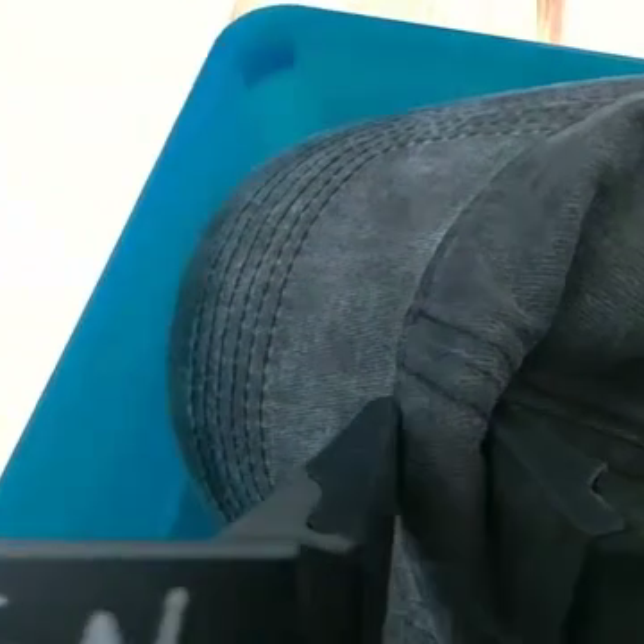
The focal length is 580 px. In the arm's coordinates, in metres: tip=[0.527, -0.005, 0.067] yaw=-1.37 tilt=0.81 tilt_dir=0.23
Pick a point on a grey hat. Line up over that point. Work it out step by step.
Grey hat: at (448, 367)
Where the gripper would land: (437, 429)
Error right in the image ≈ 0.001 m
Error up in the image ≈ 0.004 m
Image right, in the arm's axes = (cos(yaw), sin(yaw)) = (cos(-1.37), sin(-1.37)) = (0.199, -0.980)
Image up, in the arm's axes = (-sin(yaw), cos(yaw)) = (0.980, 0.199)
Move = error right · image right + error up · image up = 0.001 · (0.199, -0.980) + 0.004 · (0.980, 0.199) = (0.004, 0.000) m
Goal = tip + move = (0.527, -0.005) + (0.004, 0.000) = (0.531, -0.005) m
Distance to move = √(0.004² + 0.000²) = 0.004 m
Lined up before moving (within 0.02 m)? 0.004 < 0.02, so yes
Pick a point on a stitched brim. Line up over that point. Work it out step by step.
Stitched brim: at (281, 303)
Where the gripper would land: (437, 429)
Error right in the image ≈ -0.031 m
Error up in the image ≈ 0.025 m
Image right, in the arm's axes = (cos(yaw), sin(yaw)) = (cos(-1.37), sin(-1.37)) = (0.199, -0.980)
Image up, in the arm's axes = (-sin(yaw), cos(yaw)) = (0.980, 0.199)
Move = error right · image right + error up · image up = -0.031 · (0.199, -0.980) + 0.025 · (0.980, 0.199) = (0.018, 0.035) m
Goal = tip + move = (0.527, -0.005) + (0.018, 0.035) = (0.545, 0.030) m
Distance to move = √(0.018² + 0.035²) = 0.039 m
Lined up before moving (within 0.02 m)? 0.039 ≥ 0.02, so no
